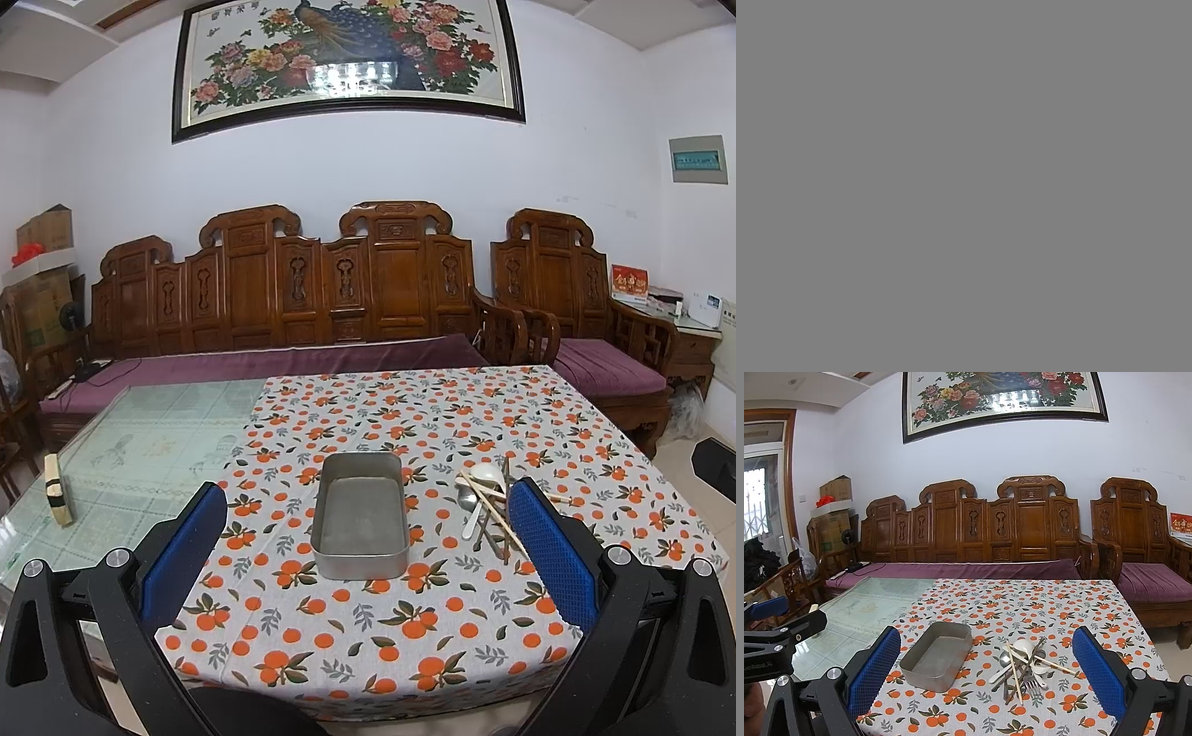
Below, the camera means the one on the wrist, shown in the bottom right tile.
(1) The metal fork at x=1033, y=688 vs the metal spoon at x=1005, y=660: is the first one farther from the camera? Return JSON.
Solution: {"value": false}
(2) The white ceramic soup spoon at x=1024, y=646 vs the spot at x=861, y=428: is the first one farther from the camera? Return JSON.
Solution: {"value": false}
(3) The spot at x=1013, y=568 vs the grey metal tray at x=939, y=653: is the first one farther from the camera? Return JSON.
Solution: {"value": true}
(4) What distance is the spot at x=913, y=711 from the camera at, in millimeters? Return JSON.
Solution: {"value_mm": 342}
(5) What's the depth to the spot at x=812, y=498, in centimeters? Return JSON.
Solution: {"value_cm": 197.2}
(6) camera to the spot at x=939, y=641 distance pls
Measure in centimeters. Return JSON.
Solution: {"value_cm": 57.8}
